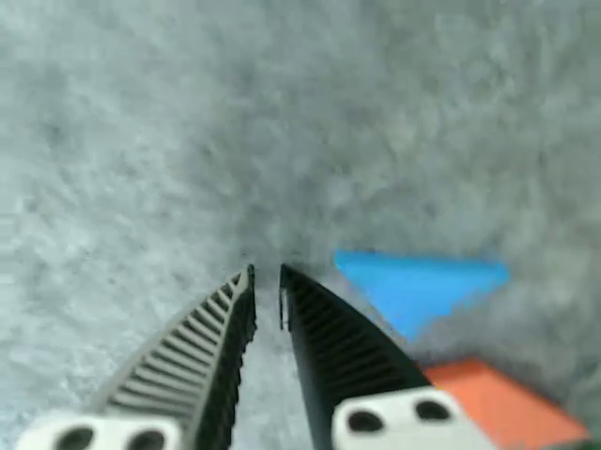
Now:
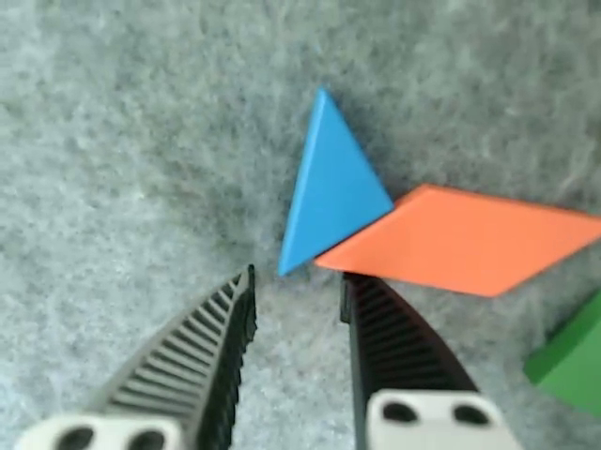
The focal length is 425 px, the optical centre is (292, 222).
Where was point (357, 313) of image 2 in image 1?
on the gripper
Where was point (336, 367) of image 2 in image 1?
out of view
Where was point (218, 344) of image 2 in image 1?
on the gripper
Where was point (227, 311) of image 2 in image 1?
on the gripper
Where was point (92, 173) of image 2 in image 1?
hidden
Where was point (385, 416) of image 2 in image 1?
on the gripper
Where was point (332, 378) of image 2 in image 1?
out of view
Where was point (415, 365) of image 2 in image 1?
on the gripper
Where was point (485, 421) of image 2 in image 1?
on the gripper
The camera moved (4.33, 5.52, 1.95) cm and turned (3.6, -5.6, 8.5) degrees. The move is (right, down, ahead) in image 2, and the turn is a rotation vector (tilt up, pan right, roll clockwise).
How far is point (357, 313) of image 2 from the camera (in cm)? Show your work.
In image 1: it moves with the camera, so can't triangulate
Depth by eye: about 10.5 cm
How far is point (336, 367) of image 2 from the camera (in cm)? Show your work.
In image 1: out of view, so can't triangulate
Depth by eye: about 13.7 cm
